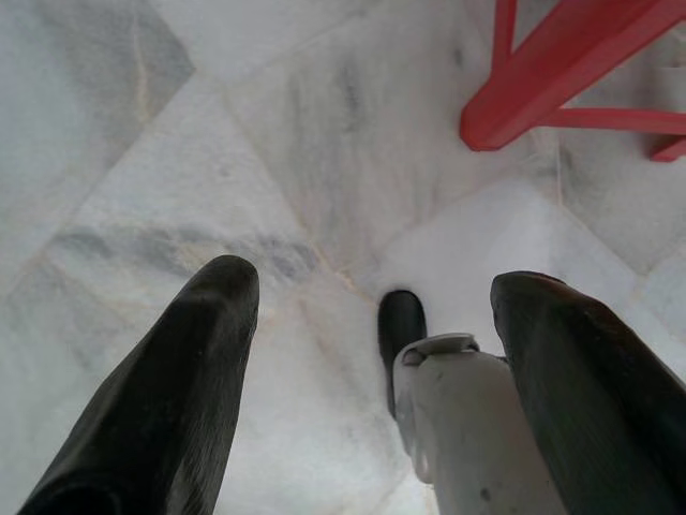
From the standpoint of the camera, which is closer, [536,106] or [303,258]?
[536,106]

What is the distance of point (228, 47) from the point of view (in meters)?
0.639

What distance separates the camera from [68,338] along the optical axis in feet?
2.111

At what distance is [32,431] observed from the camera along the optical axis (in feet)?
2.121

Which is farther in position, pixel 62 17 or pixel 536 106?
pixel 62 17

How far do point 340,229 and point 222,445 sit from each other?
567mm

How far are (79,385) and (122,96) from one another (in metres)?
0.437

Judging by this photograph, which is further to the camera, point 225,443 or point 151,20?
point 151,20

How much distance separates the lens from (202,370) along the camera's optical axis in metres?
0.064

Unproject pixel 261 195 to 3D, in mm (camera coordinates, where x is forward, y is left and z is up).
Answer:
(639, 124, 92)

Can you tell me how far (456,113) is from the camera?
0.640m

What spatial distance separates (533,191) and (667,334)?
29.8cm

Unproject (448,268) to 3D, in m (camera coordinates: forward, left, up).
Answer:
(0.641, -0.153, -0.015)

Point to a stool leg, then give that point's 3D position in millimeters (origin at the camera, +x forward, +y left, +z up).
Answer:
(556, 76), at (441, -218, 187)

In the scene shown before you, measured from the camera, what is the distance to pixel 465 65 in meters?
0.641

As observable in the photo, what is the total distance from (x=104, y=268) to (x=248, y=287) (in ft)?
2.103

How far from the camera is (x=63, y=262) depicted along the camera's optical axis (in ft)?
2.104

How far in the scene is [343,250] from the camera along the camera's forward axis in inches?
25.19
